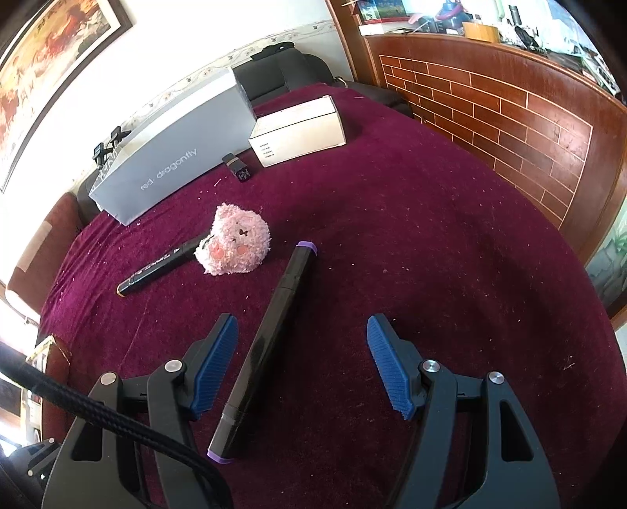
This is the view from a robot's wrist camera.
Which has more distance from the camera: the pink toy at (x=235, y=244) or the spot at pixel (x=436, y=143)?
the spot at pixel (x=436, y=143)
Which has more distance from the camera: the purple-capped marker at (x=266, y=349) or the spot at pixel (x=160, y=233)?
the spot at pixel (x=160, y=233)
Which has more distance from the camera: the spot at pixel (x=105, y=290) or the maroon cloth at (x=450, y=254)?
the spot at pixel (x=105, y=290)
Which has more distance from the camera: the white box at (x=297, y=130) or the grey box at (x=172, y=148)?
the grey box
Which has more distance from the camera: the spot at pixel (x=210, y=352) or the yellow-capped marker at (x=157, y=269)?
the yellow-capped marker at (x=157, y=269)
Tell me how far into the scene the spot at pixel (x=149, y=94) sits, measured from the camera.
1033 millimetres
